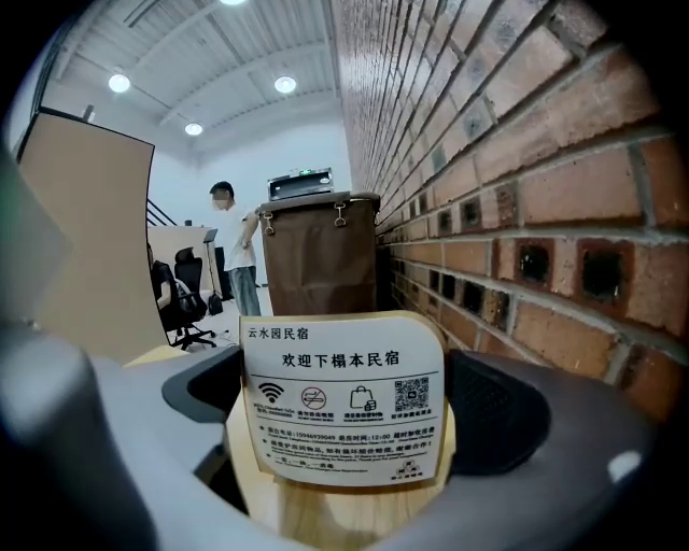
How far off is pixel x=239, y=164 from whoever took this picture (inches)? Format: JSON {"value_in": 152.7}
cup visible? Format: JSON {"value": false}
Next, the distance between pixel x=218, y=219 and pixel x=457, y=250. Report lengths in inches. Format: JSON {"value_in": 228.6}
